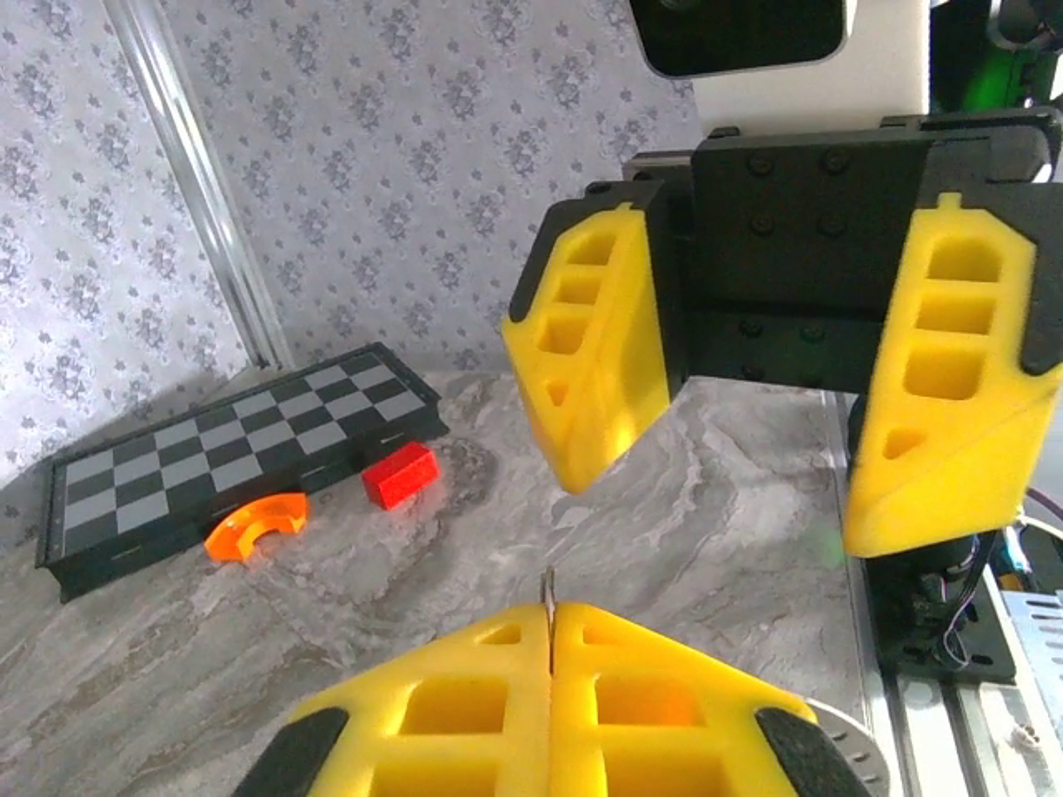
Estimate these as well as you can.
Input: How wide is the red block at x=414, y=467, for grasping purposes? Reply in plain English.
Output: About 0.037 m, judging by the image.
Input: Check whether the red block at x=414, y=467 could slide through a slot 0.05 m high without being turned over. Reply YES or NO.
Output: YES
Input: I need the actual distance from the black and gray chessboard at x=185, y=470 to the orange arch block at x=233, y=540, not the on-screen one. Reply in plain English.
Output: ~0.099 m
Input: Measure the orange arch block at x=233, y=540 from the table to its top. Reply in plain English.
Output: It's 0.020 m tall.
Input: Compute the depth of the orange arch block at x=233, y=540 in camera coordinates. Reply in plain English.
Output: Around 0.546 m.
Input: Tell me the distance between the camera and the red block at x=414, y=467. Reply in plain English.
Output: Depth: 0.577 m.
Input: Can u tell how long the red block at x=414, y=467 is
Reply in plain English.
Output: My estimate is 0.068 m.
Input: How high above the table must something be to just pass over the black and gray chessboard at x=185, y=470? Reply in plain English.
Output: Its top is 0.040 m up.
